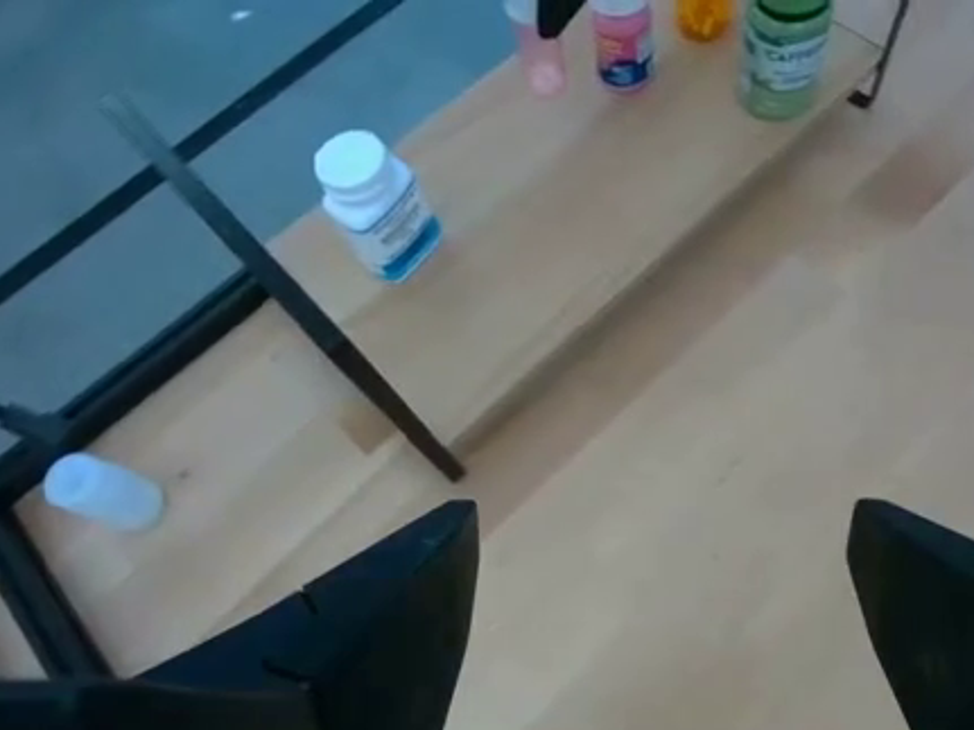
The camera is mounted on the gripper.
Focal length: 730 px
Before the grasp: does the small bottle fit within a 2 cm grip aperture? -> No
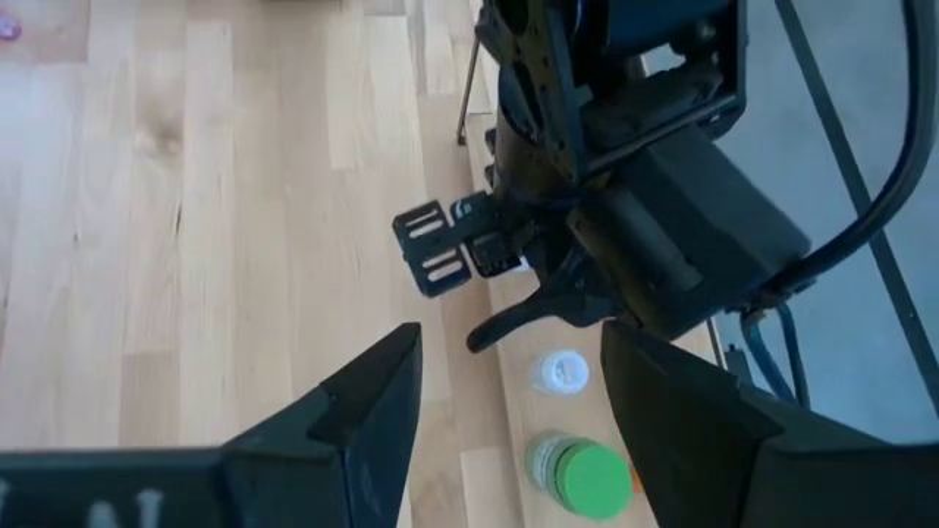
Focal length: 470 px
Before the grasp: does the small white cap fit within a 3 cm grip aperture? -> No
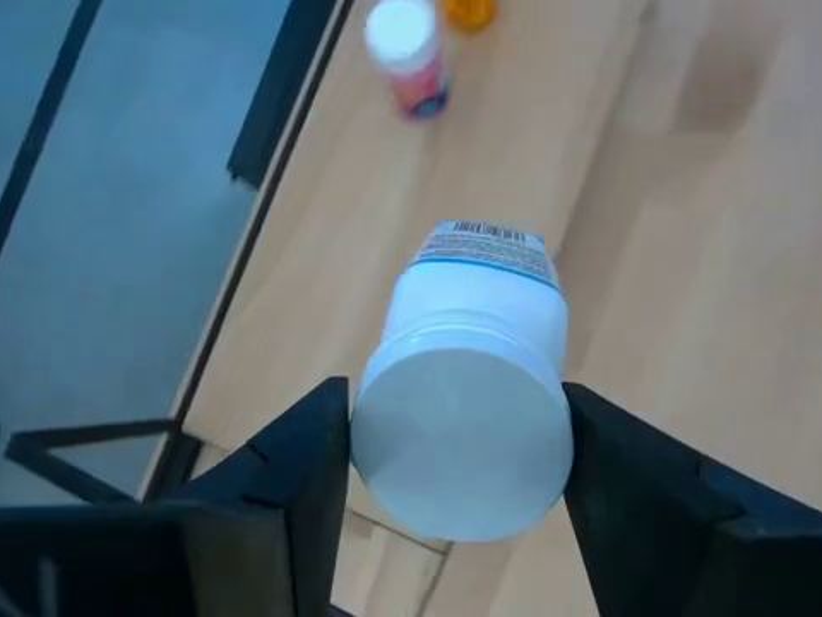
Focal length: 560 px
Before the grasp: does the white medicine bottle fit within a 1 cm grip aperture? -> No
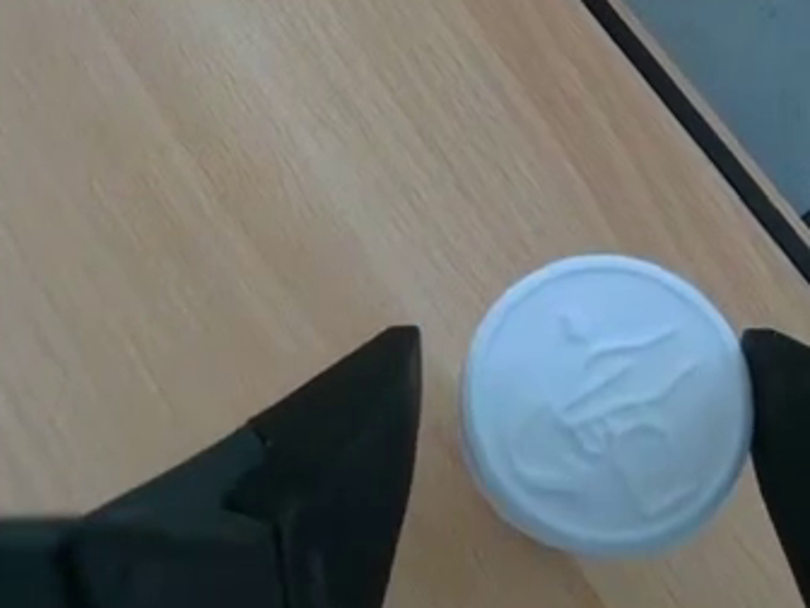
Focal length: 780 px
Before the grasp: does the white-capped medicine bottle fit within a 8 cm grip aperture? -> Yes
